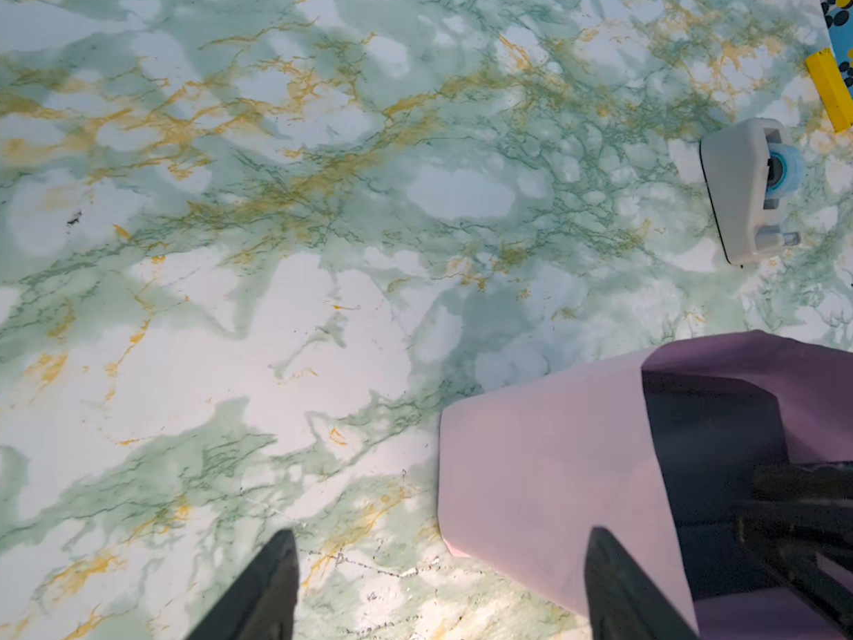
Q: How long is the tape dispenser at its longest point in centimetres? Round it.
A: 11 cm
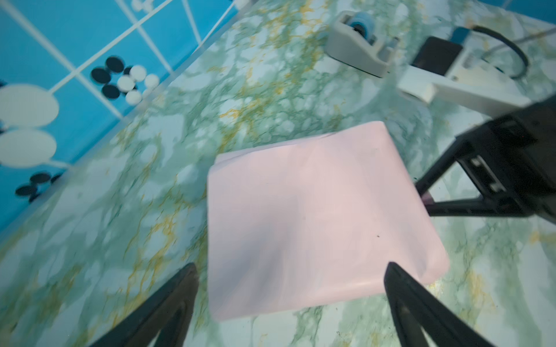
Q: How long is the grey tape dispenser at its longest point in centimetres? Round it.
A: 12 cm
